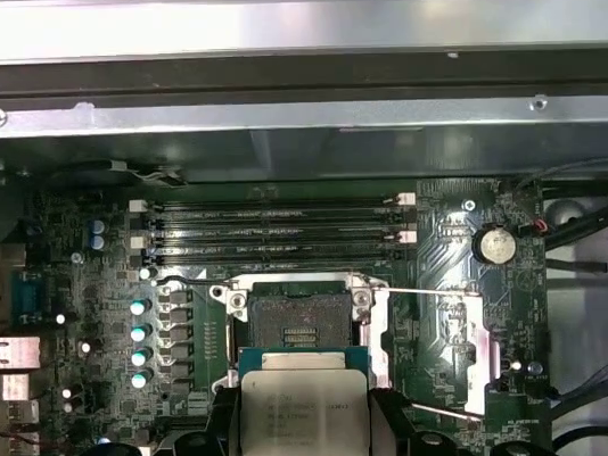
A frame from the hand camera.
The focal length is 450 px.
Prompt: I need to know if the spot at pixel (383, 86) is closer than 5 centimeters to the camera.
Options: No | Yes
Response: No

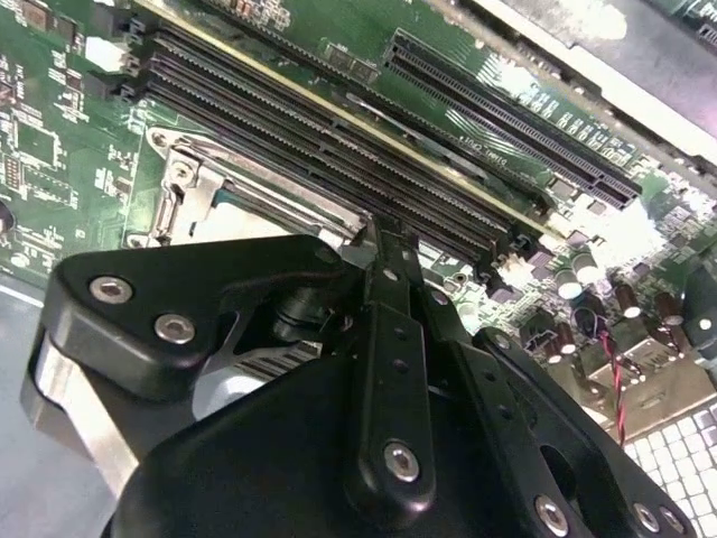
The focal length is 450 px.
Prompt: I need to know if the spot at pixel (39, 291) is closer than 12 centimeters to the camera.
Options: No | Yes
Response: No

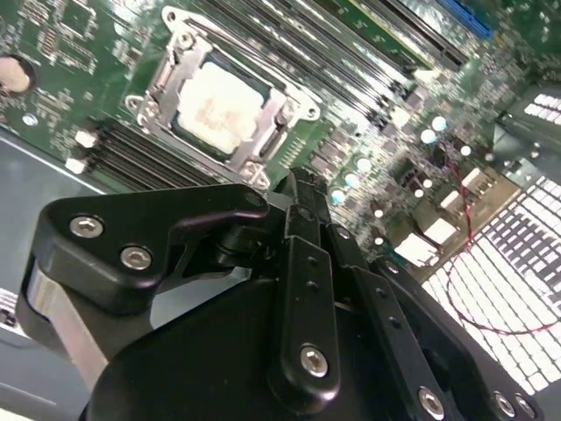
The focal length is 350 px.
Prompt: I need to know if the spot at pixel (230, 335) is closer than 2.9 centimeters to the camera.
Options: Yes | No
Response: No

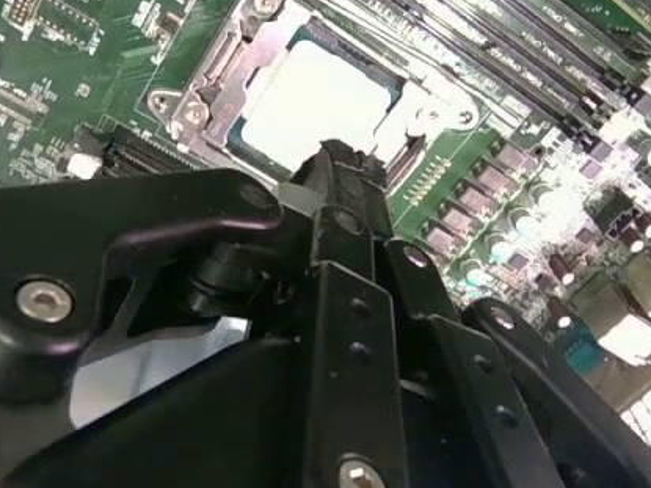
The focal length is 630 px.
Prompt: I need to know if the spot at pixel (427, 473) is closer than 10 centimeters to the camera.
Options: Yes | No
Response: Yes

